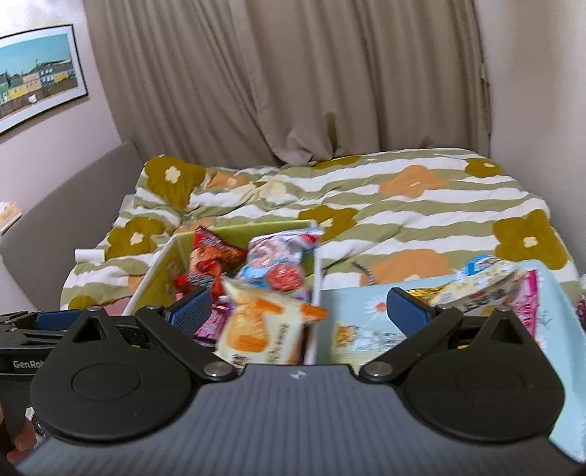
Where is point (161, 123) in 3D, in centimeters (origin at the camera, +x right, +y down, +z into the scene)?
(-78.7, -60.3, 137.8)

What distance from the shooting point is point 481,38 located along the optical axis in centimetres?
89.4

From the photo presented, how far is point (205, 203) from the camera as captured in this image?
3.741 ft

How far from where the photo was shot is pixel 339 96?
1.199m

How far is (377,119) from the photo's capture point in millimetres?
1304

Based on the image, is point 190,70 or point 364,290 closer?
point 364,290

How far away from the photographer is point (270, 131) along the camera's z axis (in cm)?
127.0

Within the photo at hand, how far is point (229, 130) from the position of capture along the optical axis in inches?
55.88

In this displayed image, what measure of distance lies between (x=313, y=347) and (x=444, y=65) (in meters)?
1.432

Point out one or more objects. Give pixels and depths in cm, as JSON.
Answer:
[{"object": "red bag", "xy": [209, 256], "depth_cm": 37.1}, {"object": "grey headboard", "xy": [73, 198], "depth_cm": 95.7}, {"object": "pale blue bag", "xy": [275, 260], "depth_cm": 30.8}, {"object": "green-lined box", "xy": [154, 278], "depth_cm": 37.0}]

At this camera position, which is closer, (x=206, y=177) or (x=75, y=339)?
(x=75, y=339)

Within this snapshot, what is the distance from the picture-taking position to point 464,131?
123.0 centimetres

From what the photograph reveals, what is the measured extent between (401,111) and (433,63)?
31.9cm

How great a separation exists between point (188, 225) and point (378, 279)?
2.738 feet

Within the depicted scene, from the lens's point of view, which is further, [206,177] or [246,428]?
[206,177]

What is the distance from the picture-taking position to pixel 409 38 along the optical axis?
3.326 feet

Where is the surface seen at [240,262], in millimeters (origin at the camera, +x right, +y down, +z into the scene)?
(-82, 52, 395)

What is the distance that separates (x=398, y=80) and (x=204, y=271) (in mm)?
1301
